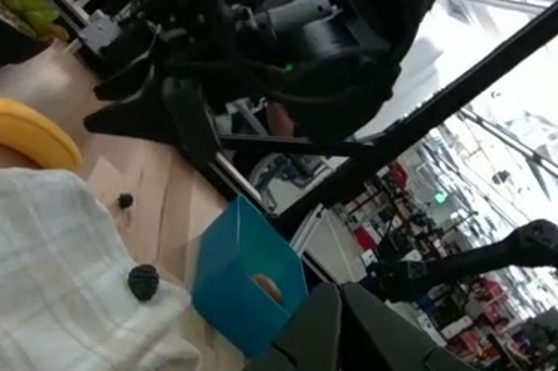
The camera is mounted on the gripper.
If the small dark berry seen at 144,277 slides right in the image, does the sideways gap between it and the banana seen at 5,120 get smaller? no
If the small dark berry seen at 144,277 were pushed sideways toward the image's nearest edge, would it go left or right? left
